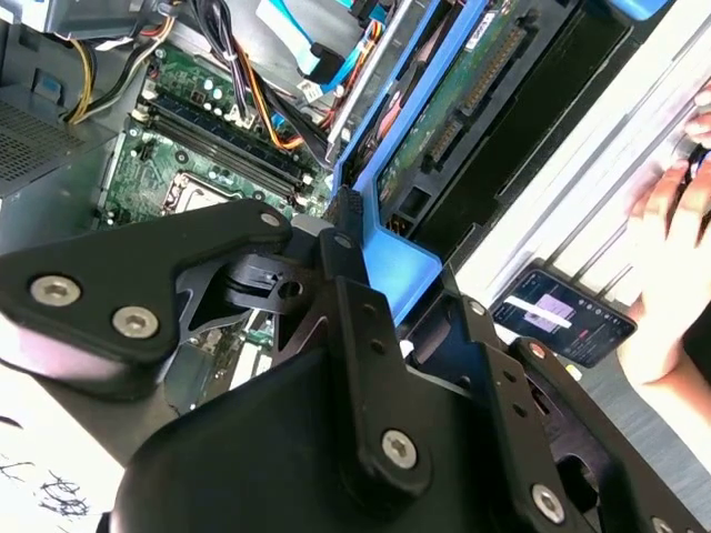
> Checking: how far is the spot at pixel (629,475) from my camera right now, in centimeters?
It's roughly 8.5 cm from the lens.
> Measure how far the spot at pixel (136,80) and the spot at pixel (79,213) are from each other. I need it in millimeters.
Approximately 129 mm.
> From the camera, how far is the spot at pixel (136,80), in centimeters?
Roughly 36.1 cm from the viewpoint.
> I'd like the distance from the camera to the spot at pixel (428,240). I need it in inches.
Its depth is about 5.2 in.
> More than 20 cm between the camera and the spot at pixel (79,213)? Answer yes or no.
Yes.
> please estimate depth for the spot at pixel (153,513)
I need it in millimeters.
Looks like 49 mm.
